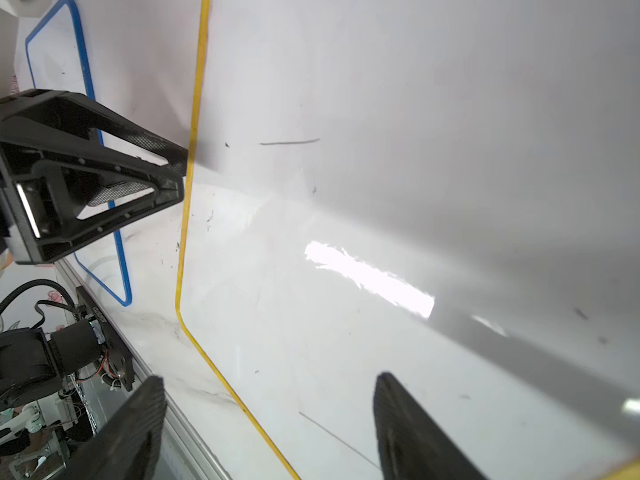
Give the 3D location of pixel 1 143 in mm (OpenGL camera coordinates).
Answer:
(-126, 36, -98)

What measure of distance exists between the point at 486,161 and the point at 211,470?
0.342 meters

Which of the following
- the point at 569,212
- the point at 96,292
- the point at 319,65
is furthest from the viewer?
the point at 96,292

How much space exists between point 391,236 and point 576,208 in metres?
0.051

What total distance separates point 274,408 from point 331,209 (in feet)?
0.453

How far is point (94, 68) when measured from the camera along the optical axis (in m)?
0.223

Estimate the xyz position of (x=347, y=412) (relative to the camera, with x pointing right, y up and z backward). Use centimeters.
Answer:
(1.2, -8.3, -16.4)

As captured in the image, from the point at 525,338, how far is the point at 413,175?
0.060 m

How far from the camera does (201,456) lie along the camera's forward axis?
297 millimetres

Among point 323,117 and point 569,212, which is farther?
point 323,117

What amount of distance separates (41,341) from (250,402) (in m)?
0.339

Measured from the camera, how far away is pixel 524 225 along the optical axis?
102 millimetres

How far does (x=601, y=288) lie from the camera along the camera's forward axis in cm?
9.7

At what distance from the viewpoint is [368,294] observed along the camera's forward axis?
0.451ft

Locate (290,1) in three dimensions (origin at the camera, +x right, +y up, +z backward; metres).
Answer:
(-0.013, 0.090, -0.118)

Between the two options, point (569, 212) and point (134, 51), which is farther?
point (134, 51)

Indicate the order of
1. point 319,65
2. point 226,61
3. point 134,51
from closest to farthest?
point 319,65 → point 226,61 → point 134,51

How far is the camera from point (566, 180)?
94 millimetres

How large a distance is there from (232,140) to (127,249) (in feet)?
0.672

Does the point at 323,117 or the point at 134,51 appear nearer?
the point at 323,117

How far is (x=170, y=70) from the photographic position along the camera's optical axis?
16.8 cm

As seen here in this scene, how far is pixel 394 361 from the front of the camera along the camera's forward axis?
0.140 meters

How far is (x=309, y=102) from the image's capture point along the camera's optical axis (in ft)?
0.412
